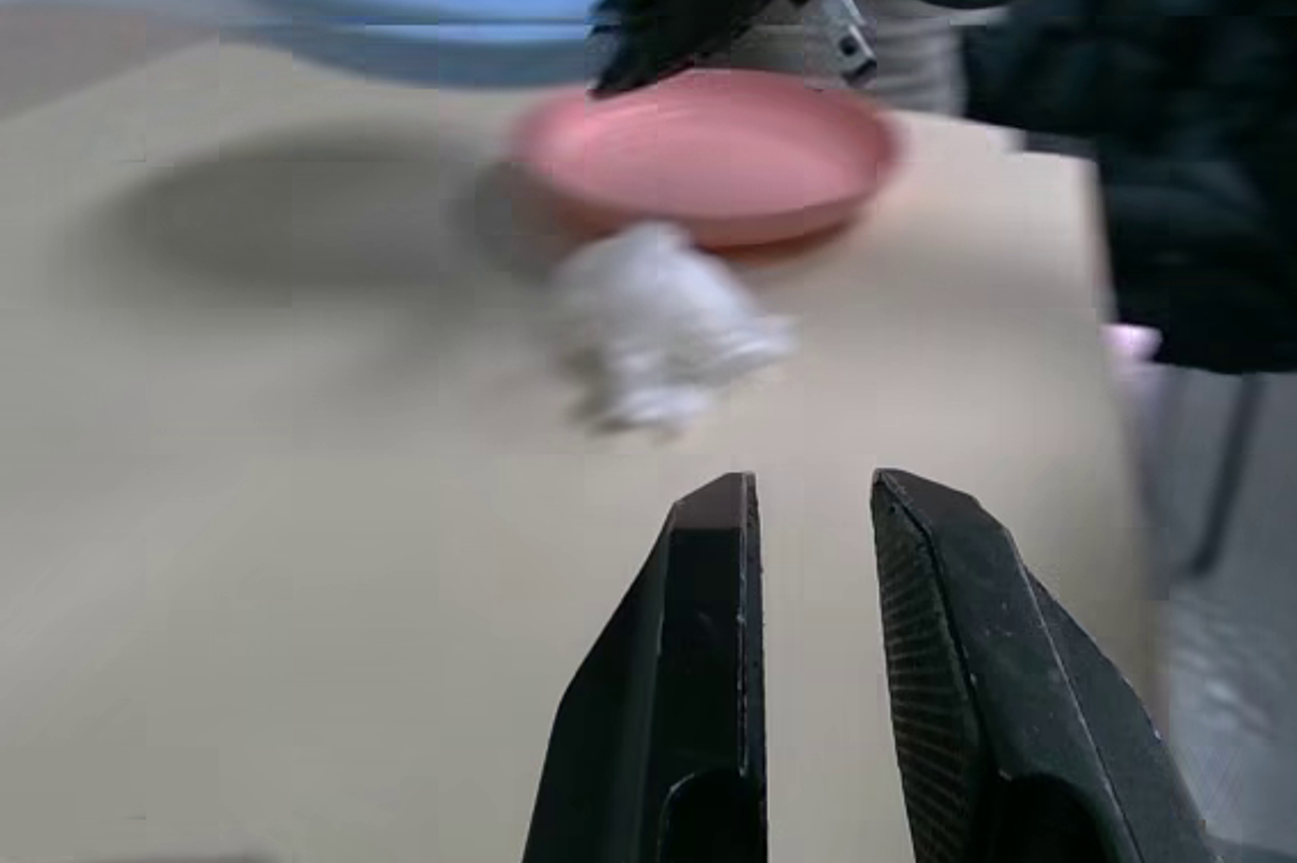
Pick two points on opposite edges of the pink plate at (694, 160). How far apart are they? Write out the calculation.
Actual span: about 18.0 cm
Edges: (517, 160), (896, 160)
Span in the image = 896 - 517 = 379 px
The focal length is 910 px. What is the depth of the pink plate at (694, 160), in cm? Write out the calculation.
Distance from the camera = focal length * actual span / span in the image = 910 * 18.0 / 379 = 43.2 cm
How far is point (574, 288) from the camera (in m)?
0.311
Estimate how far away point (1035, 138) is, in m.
0.533
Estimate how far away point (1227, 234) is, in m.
0.856
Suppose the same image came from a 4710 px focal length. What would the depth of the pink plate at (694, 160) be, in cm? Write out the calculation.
Distance from the camera = focal length * actual span / span in the image = 4710 * 18.0 / 379 = 223.7 cm
